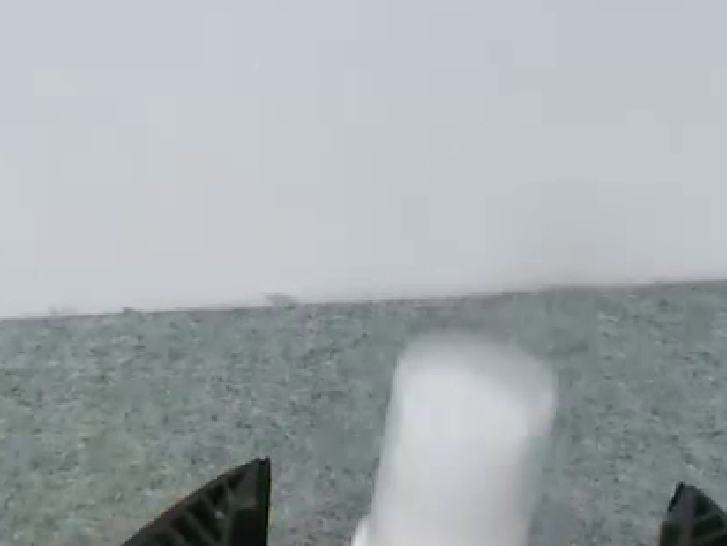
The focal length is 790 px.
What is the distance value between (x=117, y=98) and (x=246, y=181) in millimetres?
54

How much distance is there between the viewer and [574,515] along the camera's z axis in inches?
9.71

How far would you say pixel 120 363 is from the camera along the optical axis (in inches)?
12.53

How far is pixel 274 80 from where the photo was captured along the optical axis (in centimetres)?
29.1

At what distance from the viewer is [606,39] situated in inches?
11.23

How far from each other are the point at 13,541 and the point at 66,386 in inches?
2.78

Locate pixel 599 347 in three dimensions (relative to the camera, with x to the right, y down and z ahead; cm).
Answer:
(9.2, 2.9, 30.9)

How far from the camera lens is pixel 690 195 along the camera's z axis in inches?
12.46

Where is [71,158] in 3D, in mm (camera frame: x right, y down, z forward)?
(-110, -43, 305)

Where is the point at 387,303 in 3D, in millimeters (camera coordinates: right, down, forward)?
(10, 13, 339)

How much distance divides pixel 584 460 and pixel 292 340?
0.408 feet

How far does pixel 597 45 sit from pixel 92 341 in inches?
8.93

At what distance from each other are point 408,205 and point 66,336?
0.15 meters

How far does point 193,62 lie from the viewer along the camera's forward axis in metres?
0.29

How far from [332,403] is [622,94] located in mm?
155

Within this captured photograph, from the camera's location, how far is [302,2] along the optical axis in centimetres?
27.7

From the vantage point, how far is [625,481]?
0.26m

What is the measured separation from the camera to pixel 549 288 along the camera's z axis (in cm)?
33.9
